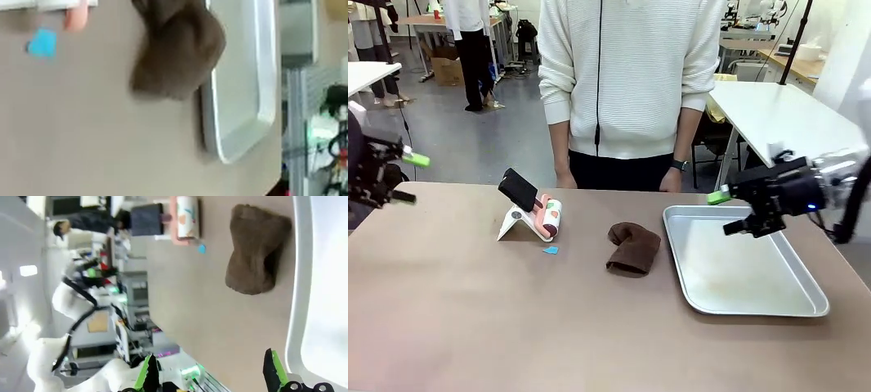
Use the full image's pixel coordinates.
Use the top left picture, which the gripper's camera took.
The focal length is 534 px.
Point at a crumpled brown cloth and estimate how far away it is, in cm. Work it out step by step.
Position in the image: (174, 36)
Edges: (145, 32), (224, 29)
Apparent span = √((224 − 145)² + (32 − 29)²) = 79 px
True span ≈ 8.7 cm
Depth = focal length × true span ÷ apparent span = 534 × 8.7 ÷ 79 = 58.8 cm
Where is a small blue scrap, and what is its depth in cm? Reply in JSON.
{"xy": [42, 43], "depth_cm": 42.1}
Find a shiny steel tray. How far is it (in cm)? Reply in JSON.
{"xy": [238, 29], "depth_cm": 83.4}
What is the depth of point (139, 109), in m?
0.563
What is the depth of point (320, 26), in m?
2.111
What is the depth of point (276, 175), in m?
1.051
